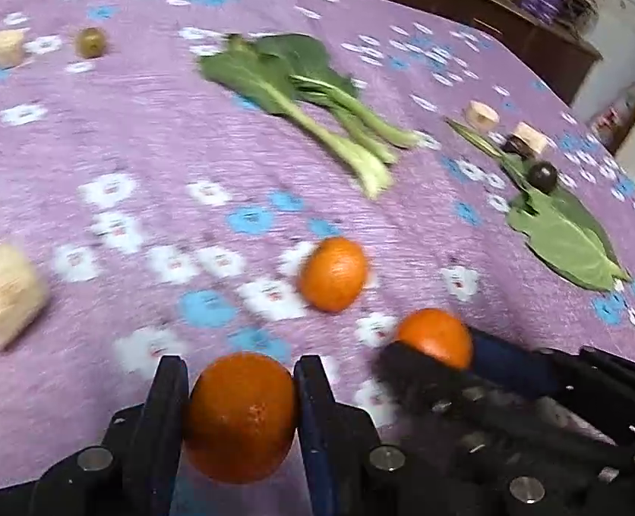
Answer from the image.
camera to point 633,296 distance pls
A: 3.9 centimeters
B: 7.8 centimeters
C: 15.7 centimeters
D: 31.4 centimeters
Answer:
D
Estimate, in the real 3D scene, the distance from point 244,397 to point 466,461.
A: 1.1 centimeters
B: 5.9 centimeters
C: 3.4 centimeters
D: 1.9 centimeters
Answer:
B
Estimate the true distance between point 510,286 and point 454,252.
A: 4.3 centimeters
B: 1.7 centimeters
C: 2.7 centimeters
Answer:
A
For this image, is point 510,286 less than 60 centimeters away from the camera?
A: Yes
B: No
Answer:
A
